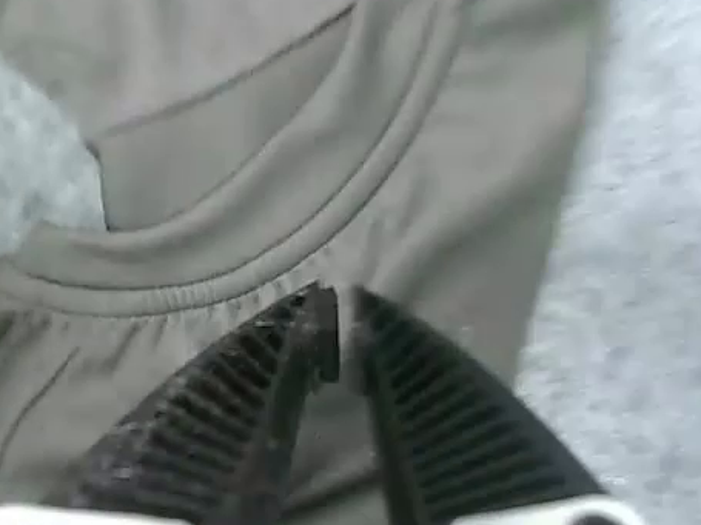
Operator: The olive shirt near (282, 39) is how far from the camera?
Robot: 168 mm
Operator: how far behind point (113, 508), depth-wise, is point (370, 200)?
Robot: 92 mm
Operator: Point (512, 153) is how far from the camera?
Robot: 168 mm
Operator: How far is the olive shirt near (282, 39) from point (305, 367)?
Robot: 87 mm
Operator: If I'm looking through this camera, how far away is point (305, 367)?
Robot: 121 mm
Operator: Length of the straight line joining point (459, 399) and point (370, 200)?
Robot: 81 mm
Operator: Give the 3D distance separating point (419, 147) and point (113, 508).
Robot: 114 mm
